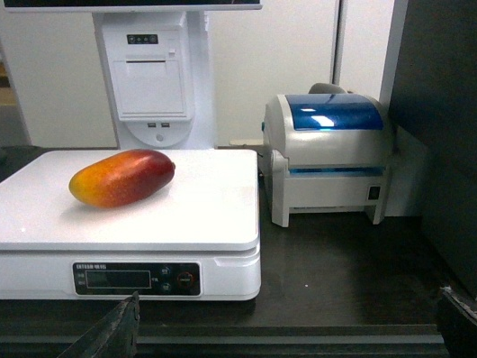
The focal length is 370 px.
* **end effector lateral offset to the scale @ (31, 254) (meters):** left by 0.24
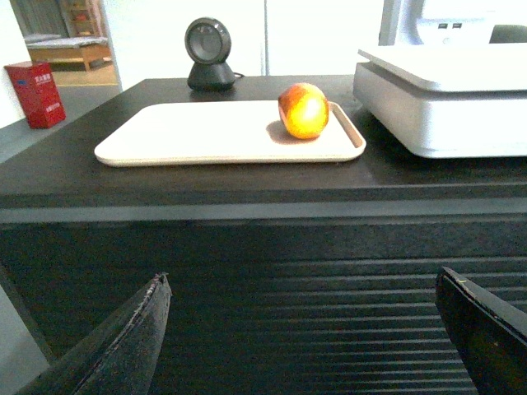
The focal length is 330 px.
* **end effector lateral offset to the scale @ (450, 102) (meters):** right by 0.16
